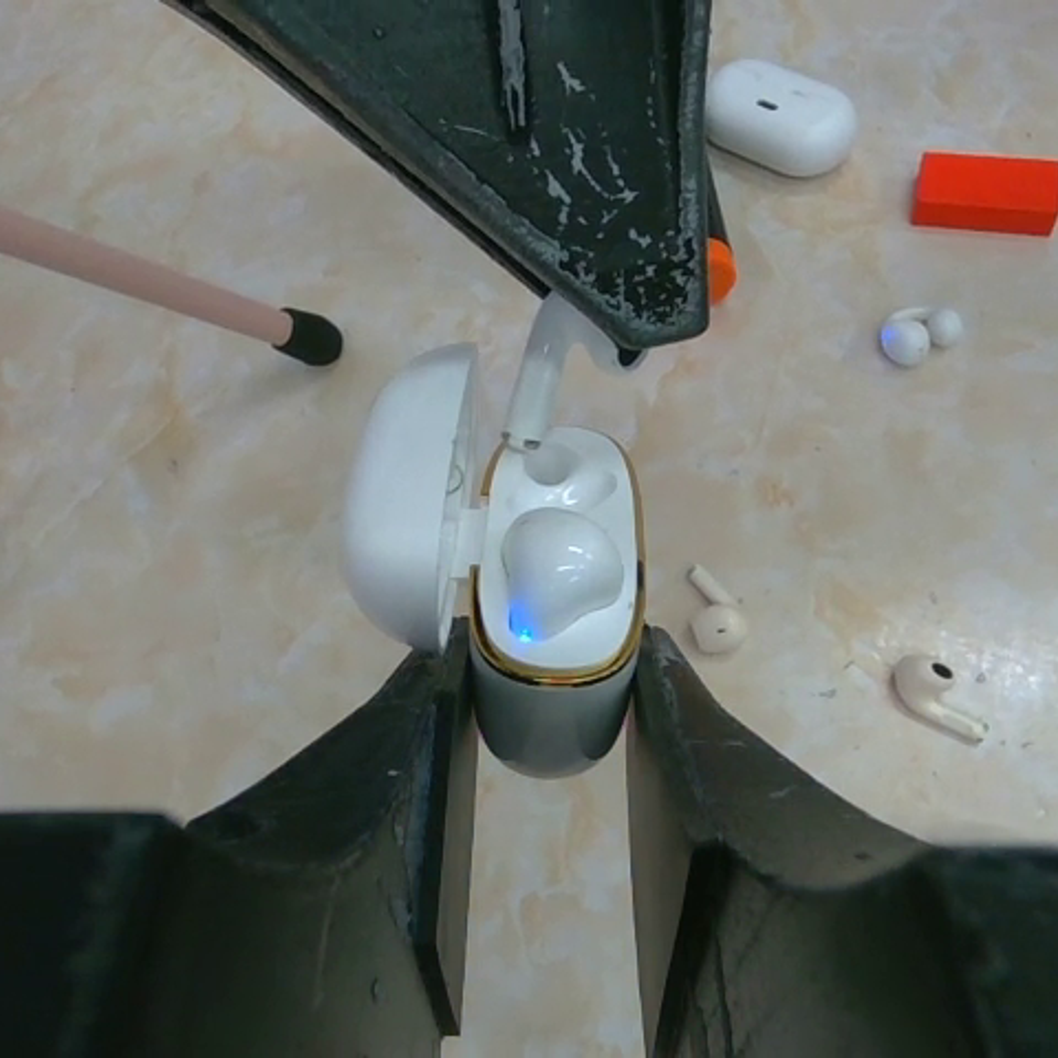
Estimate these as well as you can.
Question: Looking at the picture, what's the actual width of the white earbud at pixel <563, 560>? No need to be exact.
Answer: Roughly 14 millimetres.

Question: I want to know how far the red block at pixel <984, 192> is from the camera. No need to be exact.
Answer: Roughly 352 millimetres.

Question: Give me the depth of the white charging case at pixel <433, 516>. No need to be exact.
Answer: Roughly 115 millimetres.

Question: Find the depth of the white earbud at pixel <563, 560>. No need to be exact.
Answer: Roughly 118 millimetres.

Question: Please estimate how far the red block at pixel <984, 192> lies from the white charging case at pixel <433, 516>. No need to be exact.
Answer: Roughly 320 millimetres.

